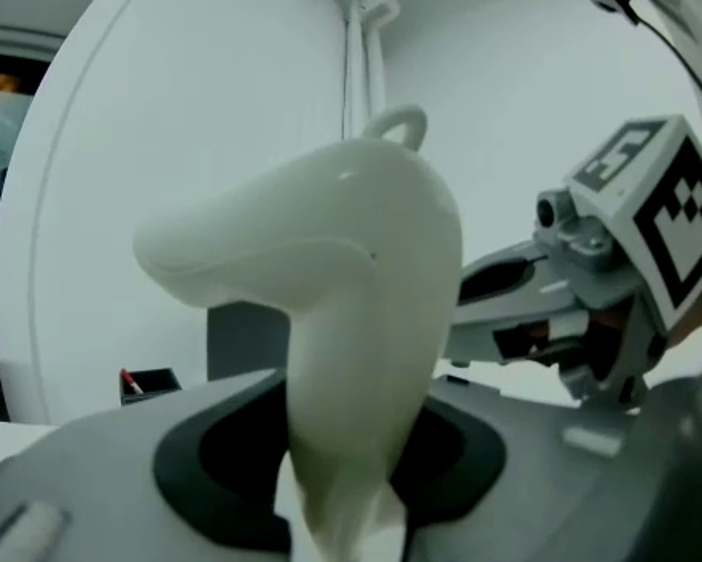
For the spot at x=172, y=201 and the spot at x=519, y=287, which is farther from the camera? The spot at x=172, y=201 is deeper.
In this image, which is closer: the spot at x=476, y=188 or the spot at x=241, y=343? The spot at x=241, y=343, I think.
Between the spot at x=370, y=202 and the spot at x=120, y=75, what's closest to the camera? The spot at x=370, y=202, I think.
distance camera the spot at x=508, y=66
I need it in inches. Roughly 31.4 in from the viewpoint.
